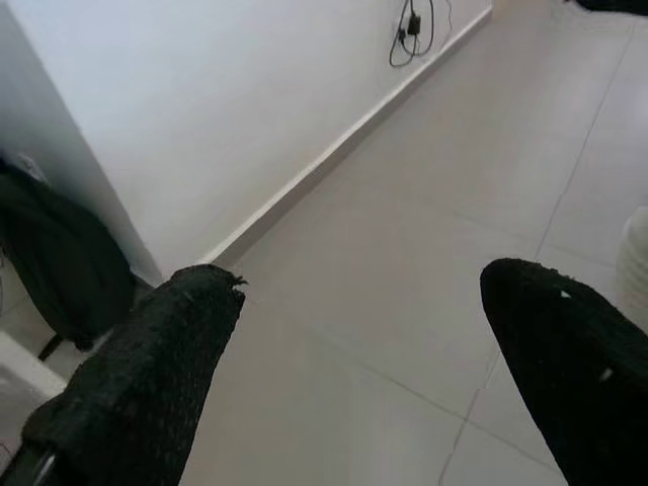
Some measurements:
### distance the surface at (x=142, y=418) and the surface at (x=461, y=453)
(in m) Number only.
0.914

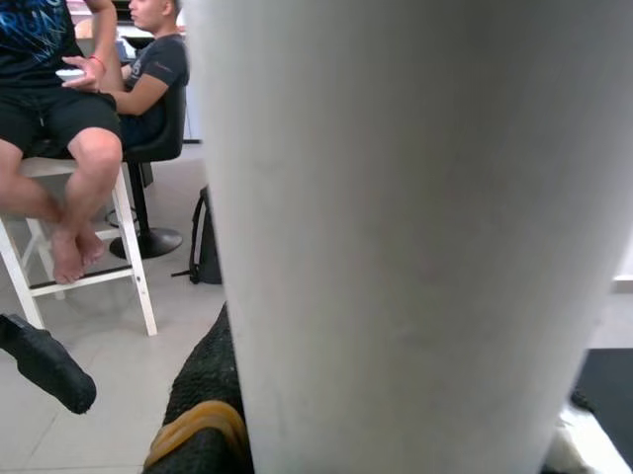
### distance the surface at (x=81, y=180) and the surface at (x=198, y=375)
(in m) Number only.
1.214

